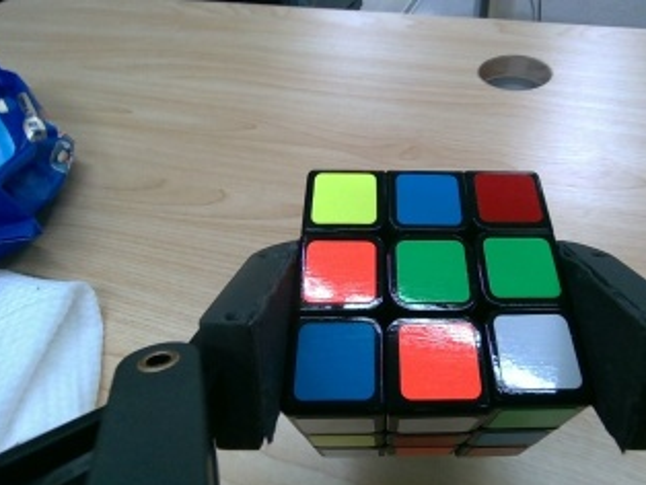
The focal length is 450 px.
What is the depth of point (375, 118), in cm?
28.4
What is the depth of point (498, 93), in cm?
29.3
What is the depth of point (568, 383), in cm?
7.8
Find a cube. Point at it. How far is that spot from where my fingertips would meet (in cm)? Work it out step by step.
Where the fingertips would meet: pixel (424, 272), depth ~ 11.2 cm
Cube: pixel (428, 272), depth ~ 9.0 cm
Ahead = object depth - fingertip depth = 9.0 - 11.2 = -2.2 cm
Right of the fingertips ~ -0.1 cm
Down from the fingertips ~ -0.1 cm
Distance = sqrt(ahead**2 + right**2 + down**2) = sqrt((-2.2)**2 + (-0.1)**2 + (-0.1)**2) = 2.2 cm
